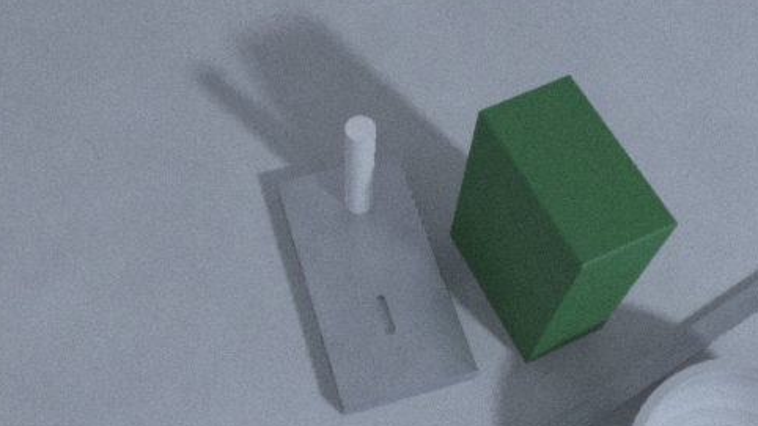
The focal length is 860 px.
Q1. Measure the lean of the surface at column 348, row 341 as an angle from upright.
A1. 90 degrees

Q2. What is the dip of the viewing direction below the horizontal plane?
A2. 61 degrees

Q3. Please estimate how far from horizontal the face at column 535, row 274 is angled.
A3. 90 degrees

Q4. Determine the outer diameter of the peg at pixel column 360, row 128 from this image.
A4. 1.3cm

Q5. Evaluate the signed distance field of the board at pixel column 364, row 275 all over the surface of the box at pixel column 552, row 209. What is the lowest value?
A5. 1.2cm

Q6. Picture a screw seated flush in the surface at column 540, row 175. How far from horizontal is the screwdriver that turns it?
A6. 90 degrees

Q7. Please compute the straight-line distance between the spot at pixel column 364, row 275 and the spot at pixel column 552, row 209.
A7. 11.4cm

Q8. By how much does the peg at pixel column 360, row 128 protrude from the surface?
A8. 6.1cm

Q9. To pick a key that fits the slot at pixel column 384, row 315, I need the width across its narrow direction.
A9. 0.5cm

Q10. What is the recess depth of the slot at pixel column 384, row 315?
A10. 0.3cm

